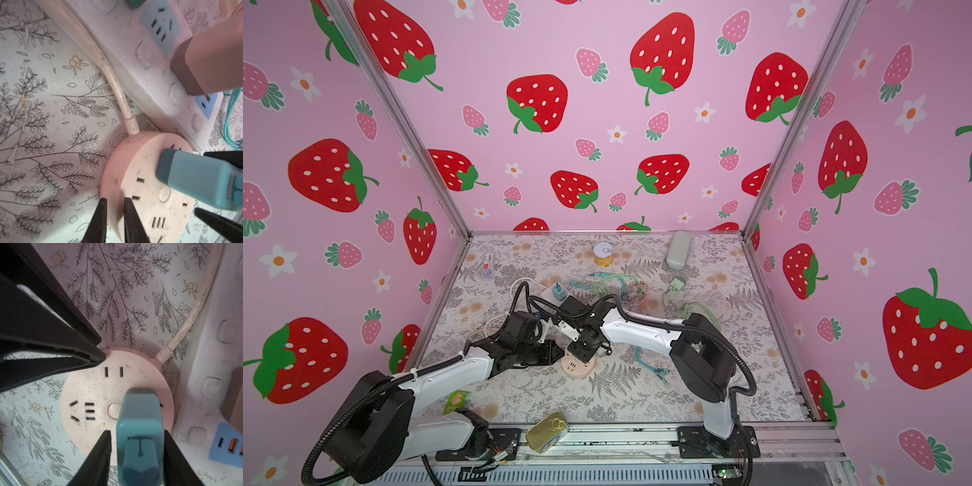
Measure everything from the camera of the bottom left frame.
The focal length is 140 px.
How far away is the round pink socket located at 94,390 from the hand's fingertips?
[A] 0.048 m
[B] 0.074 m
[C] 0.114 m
A
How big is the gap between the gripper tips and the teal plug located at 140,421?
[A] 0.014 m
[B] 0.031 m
B
